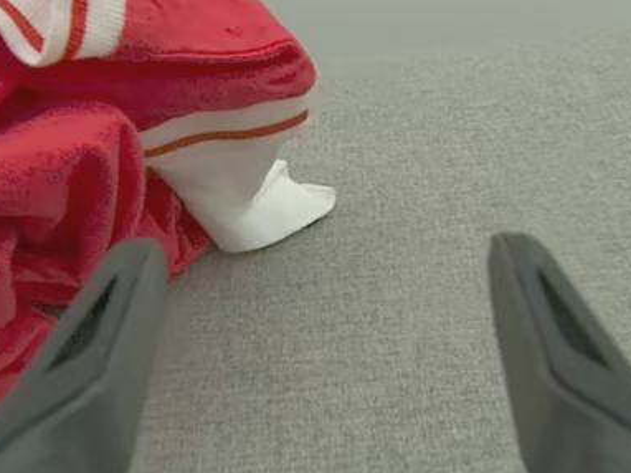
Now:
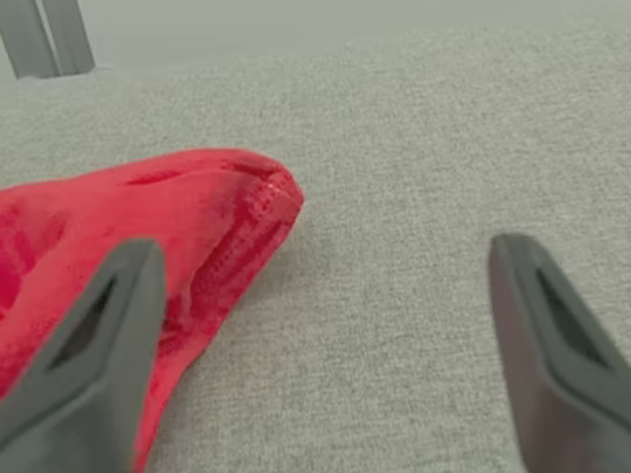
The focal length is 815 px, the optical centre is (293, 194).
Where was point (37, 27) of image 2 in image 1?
hidden
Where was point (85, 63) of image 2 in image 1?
hidden
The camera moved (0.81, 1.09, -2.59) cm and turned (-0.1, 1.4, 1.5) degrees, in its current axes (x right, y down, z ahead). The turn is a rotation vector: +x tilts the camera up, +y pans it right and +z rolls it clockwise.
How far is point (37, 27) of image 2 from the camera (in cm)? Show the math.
Match in image 1: hidden, so can't triangulate
Depth ≈ 74.6 cm
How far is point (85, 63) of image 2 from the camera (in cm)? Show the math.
Match in image 1: hidden, so can't triangulate
Depth ≈ 76.8 cm
